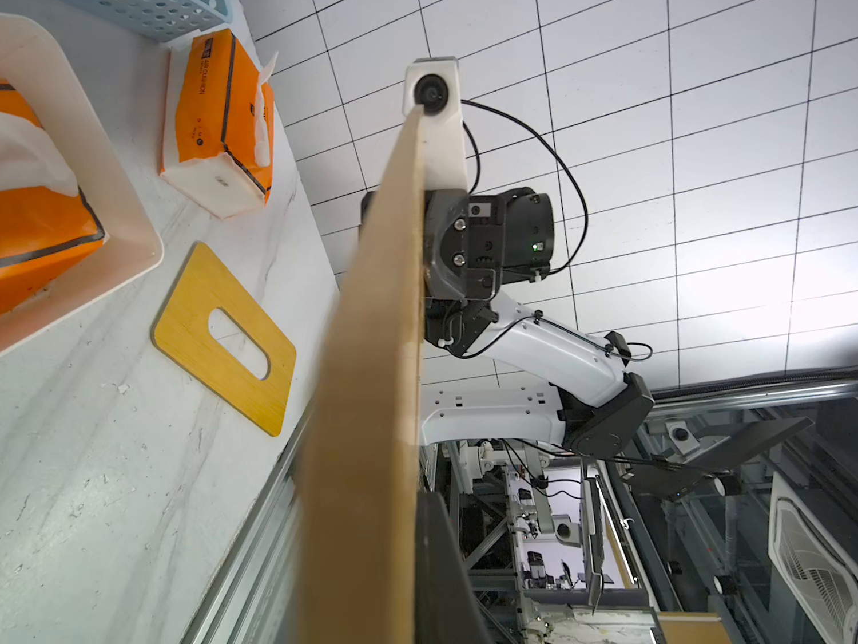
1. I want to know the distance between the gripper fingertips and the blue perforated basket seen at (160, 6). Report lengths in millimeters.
434
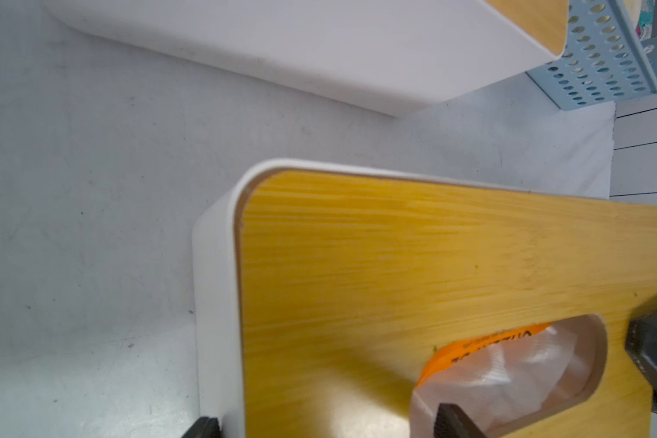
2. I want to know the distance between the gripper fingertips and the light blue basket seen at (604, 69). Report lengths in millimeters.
397
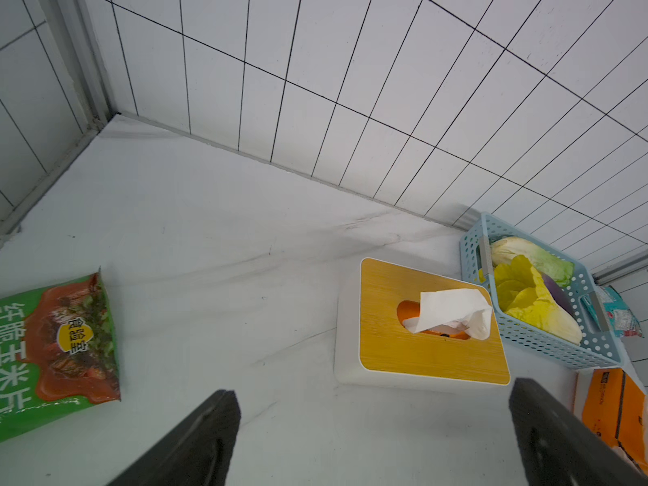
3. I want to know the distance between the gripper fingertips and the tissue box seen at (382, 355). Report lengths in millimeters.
207
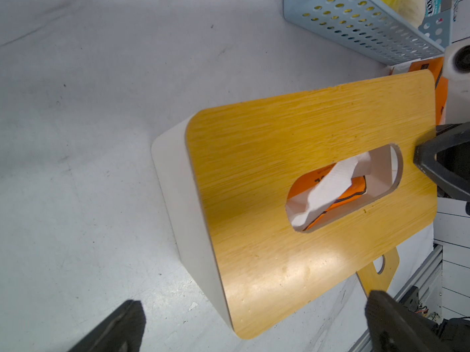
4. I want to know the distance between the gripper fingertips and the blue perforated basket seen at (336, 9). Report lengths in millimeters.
272
